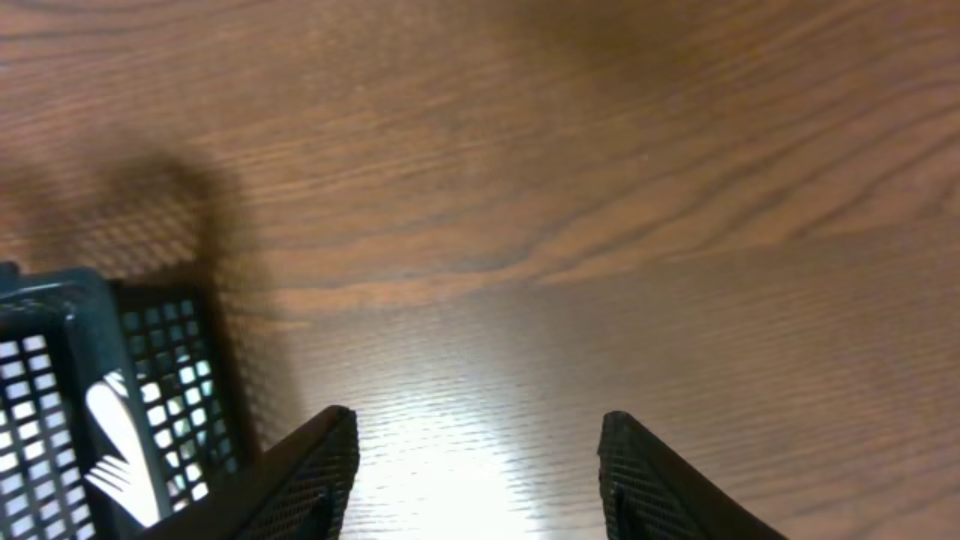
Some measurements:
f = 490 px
lateral correction for the black basket at [87, 329] - Left: 25.3 cm.
the black basket at [87, 329] along-axis offset from the fingertips - 19.4 cm.
